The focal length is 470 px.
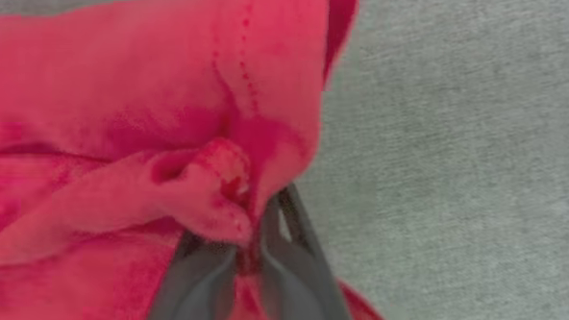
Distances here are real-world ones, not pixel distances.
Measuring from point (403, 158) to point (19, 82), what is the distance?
11.1cm

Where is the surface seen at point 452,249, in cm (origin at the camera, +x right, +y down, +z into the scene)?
(5.0, 2.6, 15.3)

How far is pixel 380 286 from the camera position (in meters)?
0.154

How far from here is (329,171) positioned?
0.149 m

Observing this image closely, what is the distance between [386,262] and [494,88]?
6.1 cm

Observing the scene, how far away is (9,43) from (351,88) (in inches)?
3.86

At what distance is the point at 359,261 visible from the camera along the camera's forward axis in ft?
0.500

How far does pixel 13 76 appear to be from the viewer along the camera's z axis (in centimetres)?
11.7

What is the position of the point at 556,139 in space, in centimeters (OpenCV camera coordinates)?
(8.0, -0.6, 14.9)

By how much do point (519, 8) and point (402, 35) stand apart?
0.035m

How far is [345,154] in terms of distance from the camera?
0.484ft

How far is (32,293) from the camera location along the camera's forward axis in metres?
0.134

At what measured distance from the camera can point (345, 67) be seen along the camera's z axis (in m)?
0.144

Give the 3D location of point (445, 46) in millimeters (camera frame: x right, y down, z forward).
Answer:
(48, -34, 144)

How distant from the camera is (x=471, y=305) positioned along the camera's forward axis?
15.7 centimetres

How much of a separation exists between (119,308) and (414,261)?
8.7 cm

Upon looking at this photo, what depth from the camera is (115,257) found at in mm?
132

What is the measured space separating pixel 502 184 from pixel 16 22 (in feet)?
0.485
